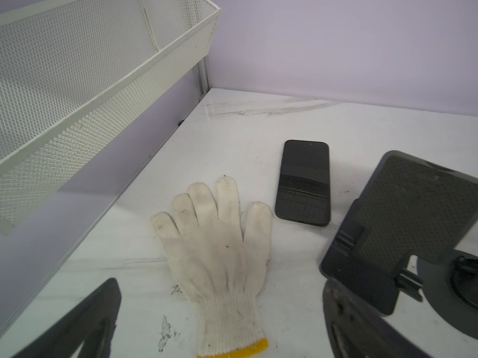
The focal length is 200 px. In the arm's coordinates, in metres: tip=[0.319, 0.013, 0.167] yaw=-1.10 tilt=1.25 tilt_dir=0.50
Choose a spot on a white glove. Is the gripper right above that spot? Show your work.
White glove: pixel (214, 262)
Spot straight below the gripper: (239, 340)
Error right in the picture ~ -0.025 m
Error up in the picture ~ 0.071 m
Picture right, in the arm's axes = (cos(yaw), sin(yaw)) = (cos(-1.10), sin(-1.10)) = (0.454, -0.891)
Picture up, in the arm's axes = (-sin(yaw), cos(yaw)) = (0.891, 0.454)
Move = error right * picture right + error up * picture up = -0.025 * (0.454, -0.891) + 0.071 * (0.891, 0.454) = (0.052, 0.055) m
Target = tip + move = (0.319, 0.013) + (0.052, 0.055) = (0.371, 0.068) m
Distance to move = sqrt(0.052**2 + 0.055**2) = 0.076 m
Lined up (within 0.02 m)? 0.076 >= 0.02, so no
